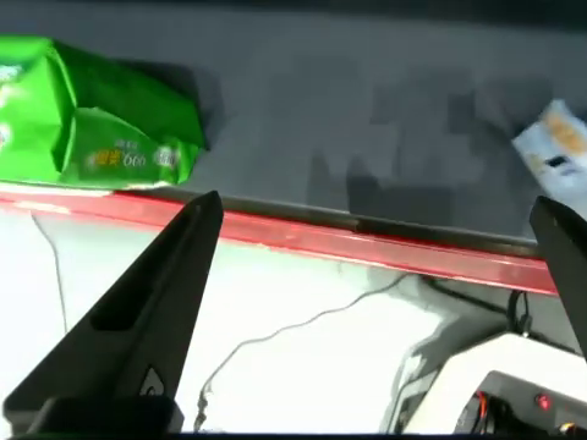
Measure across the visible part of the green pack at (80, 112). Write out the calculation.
True span ≈ 6.5 cm
Edges: (77, 188), (83, 52)
Span in pixels = √((83 - 77)² + (188 - 52)²) = 136 px
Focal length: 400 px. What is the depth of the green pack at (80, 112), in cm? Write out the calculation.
Depth = focal length × true span / span in pixels = 400 × 6.5 / 136 = 19.1 cm
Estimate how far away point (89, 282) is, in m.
1.239
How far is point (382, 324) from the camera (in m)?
1.088
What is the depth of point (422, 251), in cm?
24.9
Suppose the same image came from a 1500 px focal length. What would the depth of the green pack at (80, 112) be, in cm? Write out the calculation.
Depth = focal length × true span / span in pixels = 1500 × 6.5 / 136 = 71.7 cm
